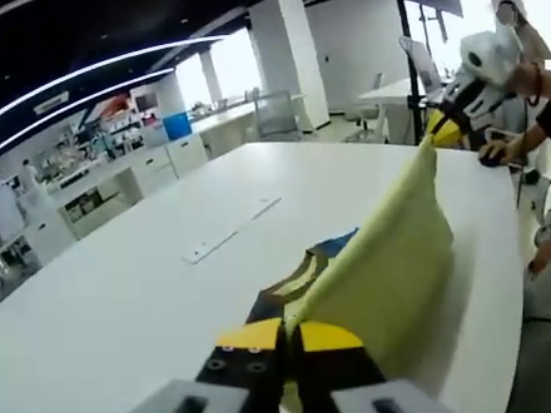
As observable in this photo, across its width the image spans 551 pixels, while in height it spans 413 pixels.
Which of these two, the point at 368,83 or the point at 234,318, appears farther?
the point at 368,83

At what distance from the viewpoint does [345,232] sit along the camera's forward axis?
501 millimetres

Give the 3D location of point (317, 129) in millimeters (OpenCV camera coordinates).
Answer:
(738, -1372, 4533)

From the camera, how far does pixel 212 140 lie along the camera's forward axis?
3008 mm

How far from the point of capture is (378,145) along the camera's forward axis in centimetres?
88.9

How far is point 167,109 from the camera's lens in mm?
6138

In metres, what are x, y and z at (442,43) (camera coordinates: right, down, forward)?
(1.270, -1.275, 1.446)

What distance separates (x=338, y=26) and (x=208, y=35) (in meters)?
2.855

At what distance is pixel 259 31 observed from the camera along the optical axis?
3.942 metres

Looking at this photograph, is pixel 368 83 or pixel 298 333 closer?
pixel 298 333

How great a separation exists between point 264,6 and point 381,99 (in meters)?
3.109

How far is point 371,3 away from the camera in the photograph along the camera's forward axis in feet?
11.861

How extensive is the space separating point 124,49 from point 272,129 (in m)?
3.555

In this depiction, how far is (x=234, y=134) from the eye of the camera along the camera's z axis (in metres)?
3.196

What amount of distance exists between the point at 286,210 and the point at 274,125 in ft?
8.259

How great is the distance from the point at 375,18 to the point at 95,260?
17.566 ft

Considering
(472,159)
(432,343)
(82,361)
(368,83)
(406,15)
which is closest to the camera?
(432,343)

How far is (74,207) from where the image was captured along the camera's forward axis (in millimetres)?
3556

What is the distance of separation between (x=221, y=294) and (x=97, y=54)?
16.372ft

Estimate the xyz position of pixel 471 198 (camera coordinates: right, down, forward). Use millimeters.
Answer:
(436, -20, 473)

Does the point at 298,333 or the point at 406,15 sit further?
the point at 406,15

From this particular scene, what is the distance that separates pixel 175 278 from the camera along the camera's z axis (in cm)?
49.5

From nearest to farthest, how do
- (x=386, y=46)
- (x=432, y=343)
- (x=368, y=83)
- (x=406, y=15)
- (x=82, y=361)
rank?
(x=432, y=343)
(x=82, y=361)
(x=406, y=15)
(x=386, y=46)
(x=368, y=83)
